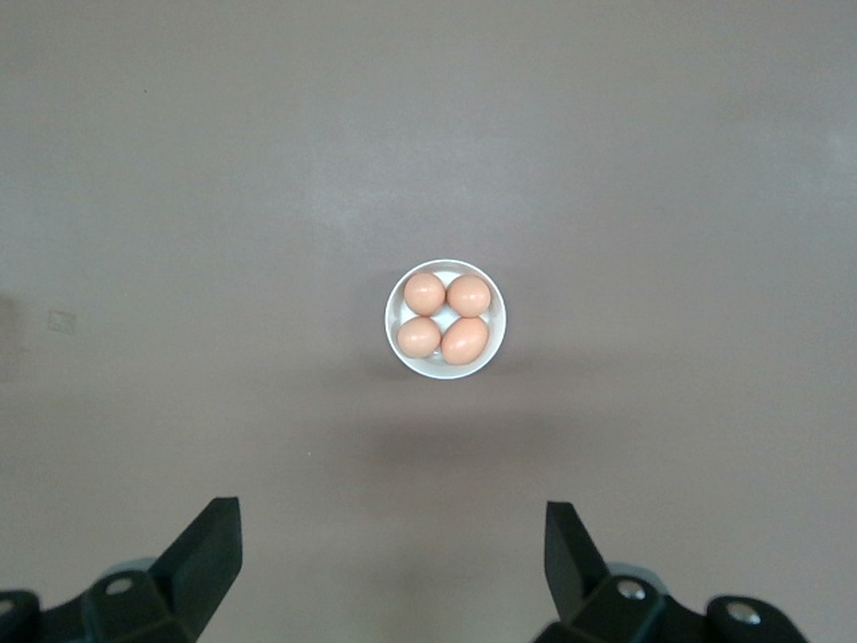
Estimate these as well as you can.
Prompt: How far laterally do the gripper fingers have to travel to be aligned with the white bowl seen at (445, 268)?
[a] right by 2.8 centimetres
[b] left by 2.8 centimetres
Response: a

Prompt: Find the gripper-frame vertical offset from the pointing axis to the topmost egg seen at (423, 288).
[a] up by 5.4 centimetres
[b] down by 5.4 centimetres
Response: a

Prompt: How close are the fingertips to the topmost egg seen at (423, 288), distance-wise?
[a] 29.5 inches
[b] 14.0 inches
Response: b

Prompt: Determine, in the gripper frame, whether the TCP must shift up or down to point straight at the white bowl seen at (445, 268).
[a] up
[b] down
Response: a

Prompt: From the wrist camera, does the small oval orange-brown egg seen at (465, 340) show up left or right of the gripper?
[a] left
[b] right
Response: b

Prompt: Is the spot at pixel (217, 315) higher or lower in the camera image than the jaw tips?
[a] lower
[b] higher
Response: b

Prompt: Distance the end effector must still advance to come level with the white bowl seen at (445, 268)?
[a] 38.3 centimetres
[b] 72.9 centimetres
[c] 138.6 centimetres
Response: a

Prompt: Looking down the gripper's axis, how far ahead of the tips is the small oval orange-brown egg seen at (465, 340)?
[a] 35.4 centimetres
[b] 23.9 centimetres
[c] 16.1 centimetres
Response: a

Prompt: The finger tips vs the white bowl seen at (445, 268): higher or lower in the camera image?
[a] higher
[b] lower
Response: b

